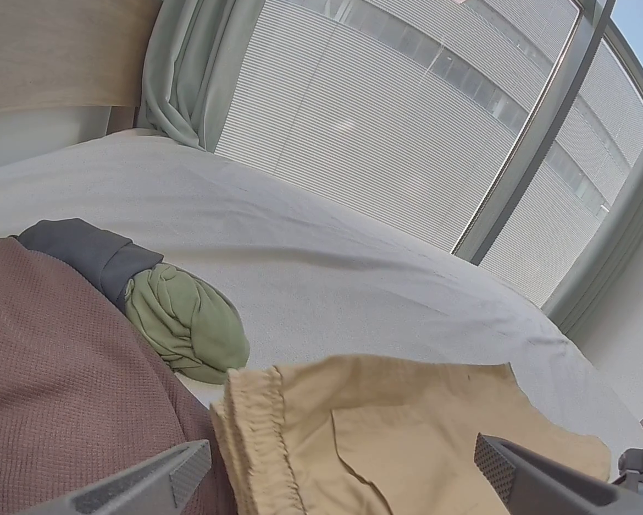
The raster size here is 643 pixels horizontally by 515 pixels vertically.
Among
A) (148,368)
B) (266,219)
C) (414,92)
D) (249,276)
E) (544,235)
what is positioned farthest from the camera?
(544,235)

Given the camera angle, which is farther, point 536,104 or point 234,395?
point 536,104

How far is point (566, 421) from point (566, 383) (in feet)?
0.707

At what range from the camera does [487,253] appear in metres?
1.339

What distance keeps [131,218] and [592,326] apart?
235.2 cm

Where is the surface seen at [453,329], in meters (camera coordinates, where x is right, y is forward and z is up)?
(0.255, 0.503, -0.134)

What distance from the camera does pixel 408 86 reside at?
1101mm

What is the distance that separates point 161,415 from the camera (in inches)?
5.80

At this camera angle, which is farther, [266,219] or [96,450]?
[266,219]

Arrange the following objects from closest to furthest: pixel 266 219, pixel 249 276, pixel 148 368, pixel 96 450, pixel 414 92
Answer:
pixel 96 450
pixel 148 368
pixel 249 276
pixel 266 219
pixel 414 92

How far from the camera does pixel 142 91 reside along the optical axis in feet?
2.728

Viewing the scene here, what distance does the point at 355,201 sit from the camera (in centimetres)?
128.6

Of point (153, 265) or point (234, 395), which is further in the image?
point (153, 265)

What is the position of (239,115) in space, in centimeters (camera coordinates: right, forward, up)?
(-33.2, 109.4, 57.8)

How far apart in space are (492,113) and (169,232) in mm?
1430

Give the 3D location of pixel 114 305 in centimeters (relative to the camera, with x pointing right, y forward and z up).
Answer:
(-16.8, 19.9, -3.3)

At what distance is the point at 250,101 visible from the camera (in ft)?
3.535

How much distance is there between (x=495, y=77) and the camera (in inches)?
42.78

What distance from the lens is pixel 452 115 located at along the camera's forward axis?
1.158 metres

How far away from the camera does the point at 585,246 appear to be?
134.5cm

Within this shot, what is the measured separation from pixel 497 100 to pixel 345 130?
2.458 feet

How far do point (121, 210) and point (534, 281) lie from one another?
186.0 cm

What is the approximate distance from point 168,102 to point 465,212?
4.496ft
